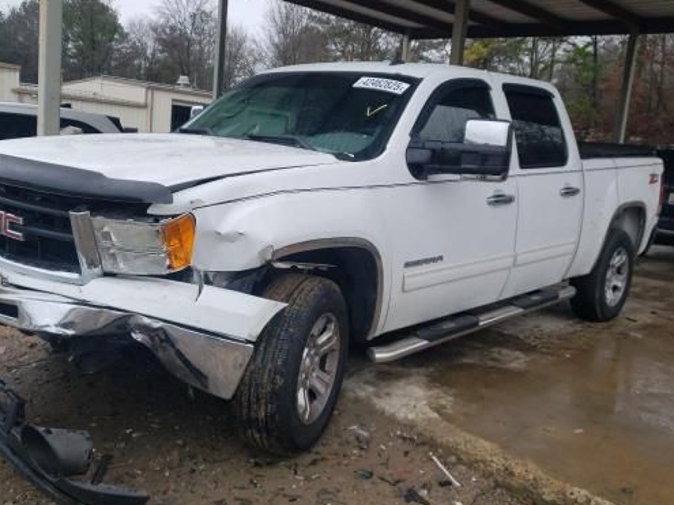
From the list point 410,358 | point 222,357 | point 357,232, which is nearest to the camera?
point 222,357

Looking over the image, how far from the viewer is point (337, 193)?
11.0ft

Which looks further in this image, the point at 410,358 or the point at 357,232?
the point at 410,358

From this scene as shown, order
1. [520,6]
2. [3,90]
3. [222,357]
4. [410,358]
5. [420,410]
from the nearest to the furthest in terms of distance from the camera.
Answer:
1. [222,357]
2. [420,410]
3. [410,358]
4. [520,6]
5. [3,90]

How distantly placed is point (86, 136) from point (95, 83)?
111 ft

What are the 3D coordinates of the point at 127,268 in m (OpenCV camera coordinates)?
(-0.80, 0.06, 2.75)

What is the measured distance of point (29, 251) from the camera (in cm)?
295

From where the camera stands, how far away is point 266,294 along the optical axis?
123 inches

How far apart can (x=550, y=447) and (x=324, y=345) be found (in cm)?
132

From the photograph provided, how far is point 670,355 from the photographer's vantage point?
221 inches

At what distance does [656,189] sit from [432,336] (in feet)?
12.2

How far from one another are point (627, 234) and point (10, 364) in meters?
5.02

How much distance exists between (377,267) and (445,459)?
39.0 inches

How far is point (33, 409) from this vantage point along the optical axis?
3.64 m

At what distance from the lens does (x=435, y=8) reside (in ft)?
43.3

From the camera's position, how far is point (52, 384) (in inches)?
156

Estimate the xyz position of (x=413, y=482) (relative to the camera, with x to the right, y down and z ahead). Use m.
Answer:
(0.35, 1.05, 3.30)

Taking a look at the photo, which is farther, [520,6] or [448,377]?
[520,6]

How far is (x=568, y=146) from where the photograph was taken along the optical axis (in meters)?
5.43

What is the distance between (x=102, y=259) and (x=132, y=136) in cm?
138

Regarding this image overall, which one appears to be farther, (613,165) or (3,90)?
(3,90)

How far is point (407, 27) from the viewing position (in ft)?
50.3

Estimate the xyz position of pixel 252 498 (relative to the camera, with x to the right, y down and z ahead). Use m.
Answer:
(-0.36, 1.04, 3.03)
